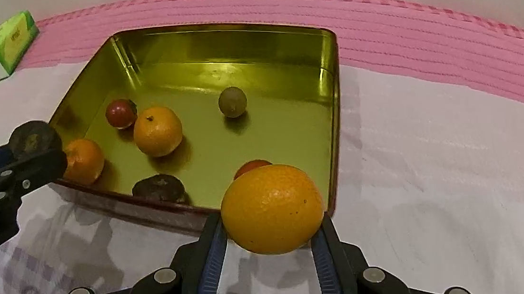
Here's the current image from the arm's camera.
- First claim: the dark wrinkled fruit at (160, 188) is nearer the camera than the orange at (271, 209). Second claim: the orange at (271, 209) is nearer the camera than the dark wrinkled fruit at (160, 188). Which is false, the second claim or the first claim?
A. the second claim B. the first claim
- B
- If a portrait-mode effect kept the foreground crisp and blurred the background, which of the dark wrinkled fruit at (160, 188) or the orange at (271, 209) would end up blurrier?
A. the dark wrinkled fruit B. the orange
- A
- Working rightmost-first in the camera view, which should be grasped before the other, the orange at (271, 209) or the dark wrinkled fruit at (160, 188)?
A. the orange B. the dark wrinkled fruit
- A
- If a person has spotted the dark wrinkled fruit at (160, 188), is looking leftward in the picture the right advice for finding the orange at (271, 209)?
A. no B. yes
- A
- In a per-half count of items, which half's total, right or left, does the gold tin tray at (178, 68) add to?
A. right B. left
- B
